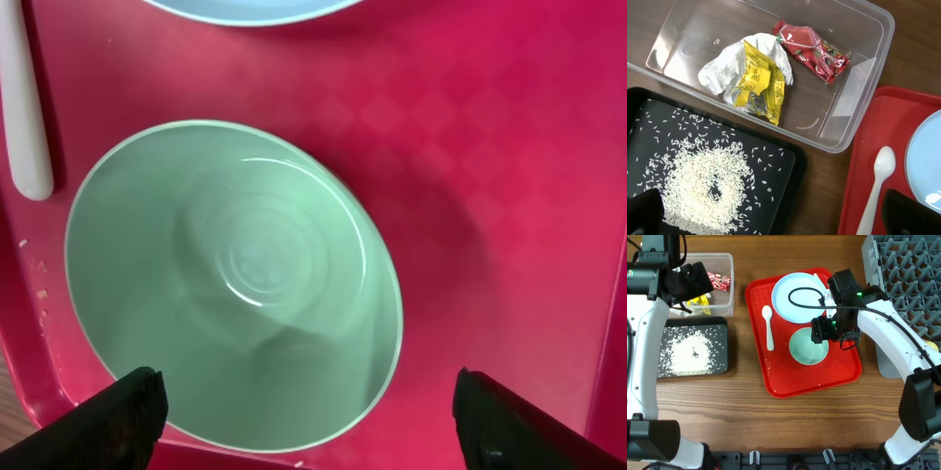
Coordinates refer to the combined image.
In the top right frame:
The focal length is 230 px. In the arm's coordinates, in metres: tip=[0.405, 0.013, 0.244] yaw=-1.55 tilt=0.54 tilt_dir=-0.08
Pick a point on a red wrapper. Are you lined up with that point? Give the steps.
Red wrapper: at (812, 51)
Going straight down, the gripper lands at: (762, 155)
Gap right in the image ≈ 0.071 m
Gap up in the image ≈ 0.155 m
Image right, in the arm's axes = (cos(yaw), sin(yaw)) = (cos(-1.55), sin(-1.55)) = (0.021, -1.000)
Image up, in the arm's axes = (-sin(yaw), cos(yaw)) = (1.000, 0.021)
Move = gap right · image right + gap up · image up = 0.071 · (0.021, -1.000) + 0.155 · (1.000, 0.021) = (0.156, -0.068) m
New position = tip + move = (0.405, 0.013) + (0.156, -0.068) = (0.561, -0.055) m
Length of the move = √(0.156² + (-0.068)²) = 0.170 m
Lined up (within 0.02 m)? 0.170 ≥ 0.02, so no
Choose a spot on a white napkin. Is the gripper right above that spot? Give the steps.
White napkin: at (718, 71)
Going straight down, the gripper lands at: (762, 155)
Gap right in the image ≈ -0.065 m
Gap up in the image ≈ 0.118 m
Image right, in the arm's axes = (cos(yaw), sin(yaw)) = (cos(-1.55), sin(-1.55)) = (0.021, -1.000)
Image up, in the arm's axes = (-sin(yaw), cos(yaw)) = (1.000, 0.021)
Move = gap right · image right + gap up · image up = -0.065 · (0.021, -1.000) + 0.118 · (1.000, 0.021) = (0.117, 0.067) m
New position = tip + move = (0.405, 0.013) + (0.117, 0.067) = (0.522, 0.080) m
Length of the move = √(0.117² + 0.067²) = 0.135 m
Lined up (within 0.02 m)? 0.135 ≥ 0.02, so no
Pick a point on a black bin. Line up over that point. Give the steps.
Black bin: at (781, 162)
Going straight down, the gripper lands at: (762, 155)
Gap right in the image ≈ 0.028 m
Gap up in the image ≈ -0.011 m
Image right, in the arm's axes = (cos(yaw), sin(yaw)) = (cos(-1.55), sin(-1.55)) = (0.021, -1.000)
Image up, in the arm's axes = (-sin(yaw), cos(yaw)) = (1.000, 0.021)
Move = gap right · image right + gap up · image up = 0.028 · (0.021, -1.000) + (-0.011) · (1.000, 0.021) = (-0.010, -0.028) m
New position = tip + move = (0.405, 0.013) + (-0.010, -0.028) = (0.395, -0.015) m
Length of the move = √((-0.010)² + (-0.028)²) = 0.030 m
Lined up before moving (within 0.02 m)? 0.030 ≥ 0.02, so no
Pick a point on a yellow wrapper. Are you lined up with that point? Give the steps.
Yellow wrapper: at (762, 82)
Going straight down, the gripper lands at: (762, 155)
Gap right in the image ≈ -0.003 m
Gap up in the image ≈ 0.099 m
Image right, in the arm's axes = (cos(yaw), sin(yaw)) = (cos(-1.55), sin(-1.55)) = (0.021, -1.000)
Image up, in the arm's axes = (-sin(yaw), cos(yaw)) = (1.000, 0.021)
Move = gap right · image right + gap up · image up = -0.003 · (0.021, -1.000) + 0.099 · (1.000, 0.021) = (0.099, 0.005) m
New position = tip + move = (0.405, 0.013) + (0.099, 0.005) = (0.504, 0.018) m
Length of the move = √(0.099² + 0.005²) = 0.099 m
Lined up (within 0.02 m)? 0.099 ≥ 0.02, so no
